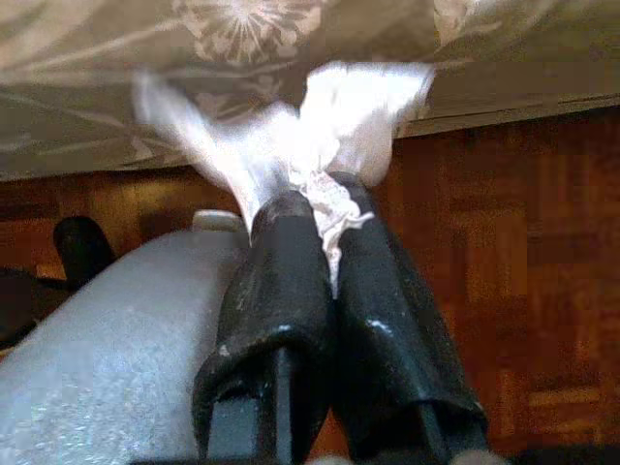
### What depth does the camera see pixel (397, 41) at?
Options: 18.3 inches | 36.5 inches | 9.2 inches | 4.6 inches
9.2 inches

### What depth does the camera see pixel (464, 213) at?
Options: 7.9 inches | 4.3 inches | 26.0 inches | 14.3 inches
26.0 inches

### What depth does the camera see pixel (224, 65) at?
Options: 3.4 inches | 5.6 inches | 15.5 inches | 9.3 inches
9.3 inches

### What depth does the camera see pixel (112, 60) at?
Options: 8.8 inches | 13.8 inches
8.8 inches

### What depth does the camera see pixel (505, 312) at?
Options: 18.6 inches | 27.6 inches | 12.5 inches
27.6 inches

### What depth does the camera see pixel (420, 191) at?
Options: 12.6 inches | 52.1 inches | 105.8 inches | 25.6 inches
25.6 inches

